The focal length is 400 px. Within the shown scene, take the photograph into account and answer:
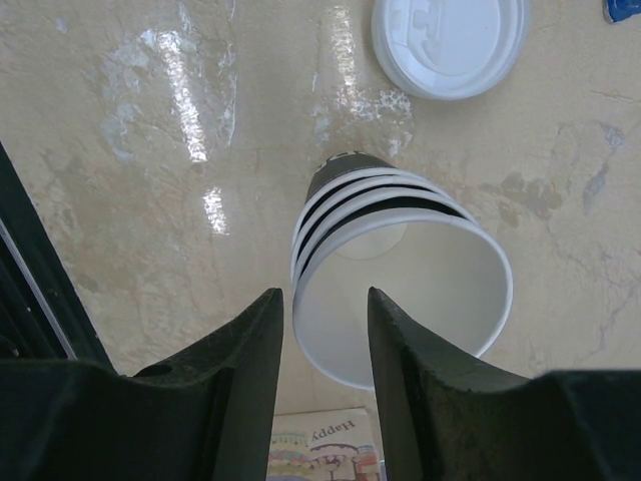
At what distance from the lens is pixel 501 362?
0.40m

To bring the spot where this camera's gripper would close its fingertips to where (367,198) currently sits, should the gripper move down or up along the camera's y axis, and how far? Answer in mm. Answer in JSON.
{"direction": "up", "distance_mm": 38}

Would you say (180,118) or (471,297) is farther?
(180,118)

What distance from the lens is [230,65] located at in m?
0.27

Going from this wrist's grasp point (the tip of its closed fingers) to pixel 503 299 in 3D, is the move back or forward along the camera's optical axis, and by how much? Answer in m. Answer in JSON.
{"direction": "forward", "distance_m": 0.020}

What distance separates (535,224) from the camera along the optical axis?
0.33 m

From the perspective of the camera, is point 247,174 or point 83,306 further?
point 83,306

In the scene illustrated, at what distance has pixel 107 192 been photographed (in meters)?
0.30

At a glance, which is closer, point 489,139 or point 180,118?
point 180,118

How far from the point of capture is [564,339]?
0.39 metres

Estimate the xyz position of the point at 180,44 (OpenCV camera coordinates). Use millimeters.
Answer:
(-98, -134, 259)

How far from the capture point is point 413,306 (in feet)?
0.66

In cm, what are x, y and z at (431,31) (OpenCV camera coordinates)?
(6.4, -13.4, 24.3)

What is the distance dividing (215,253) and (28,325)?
17.8 cm

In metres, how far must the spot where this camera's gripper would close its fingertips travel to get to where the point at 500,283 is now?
0.08

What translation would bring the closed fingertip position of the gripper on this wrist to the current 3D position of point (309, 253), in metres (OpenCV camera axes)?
(-0.006, -0.015, 0.015)

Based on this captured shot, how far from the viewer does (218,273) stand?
332mm

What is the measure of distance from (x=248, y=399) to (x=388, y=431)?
3.8 cm

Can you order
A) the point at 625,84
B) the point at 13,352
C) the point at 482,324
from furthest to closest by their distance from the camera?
the point at 13,352, the point at 625,84, the point at 482,324

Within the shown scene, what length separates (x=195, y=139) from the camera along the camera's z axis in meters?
0.28

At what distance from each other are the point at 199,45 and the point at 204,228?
132 millimetres

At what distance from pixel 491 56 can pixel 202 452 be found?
0.27 metres

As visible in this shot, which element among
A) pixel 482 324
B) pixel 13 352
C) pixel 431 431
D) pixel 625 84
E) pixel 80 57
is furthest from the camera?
pixel 13 352

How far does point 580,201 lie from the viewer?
32.8cm

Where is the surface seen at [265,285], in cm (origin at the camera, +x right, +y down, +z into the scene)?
(-5.4, 3.3, 34.0)

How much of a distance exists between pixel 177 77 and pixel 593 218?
0.35 metres

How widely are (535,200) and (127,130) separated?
32.1 cm
